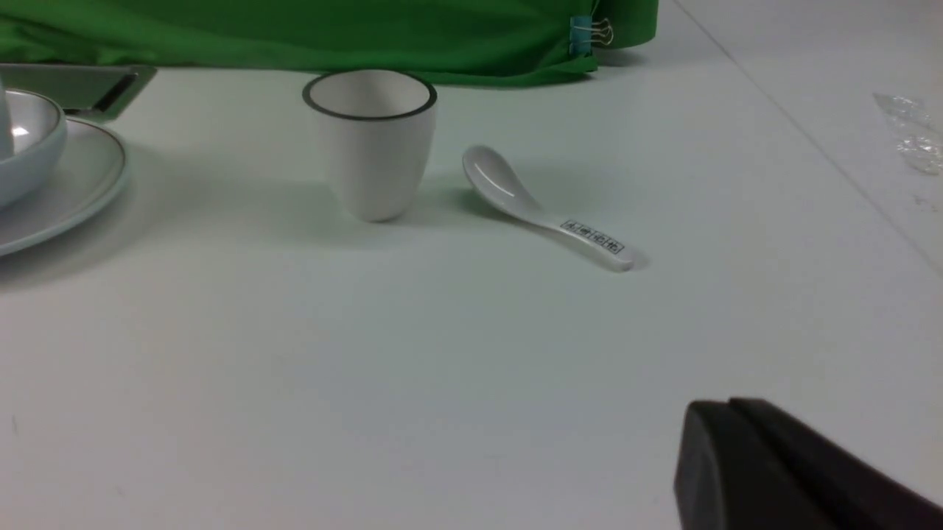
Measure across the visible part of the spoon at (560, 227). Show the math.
Real span ≈ 12.7 cm
Endpoints: (463, 156), (620, 270)
Apparent span = √((620 - 463)² + (270 - 156)²) = 194 px
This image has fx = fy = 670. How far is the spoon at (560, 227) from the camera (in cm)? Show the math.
Depth = focal length · real span / apparent span = 670 · 12.7 / 194 = 43.9 cm
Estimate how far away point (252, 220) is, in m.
0.41
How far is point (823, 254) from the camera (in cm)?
41.9
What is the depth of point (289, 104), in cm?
55.2
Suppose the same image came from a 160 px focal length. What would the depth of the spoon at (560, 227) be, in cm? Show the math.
Depth = focal length · real span / apparent span = 160 · 12.7 / 194 = 10.5 cm
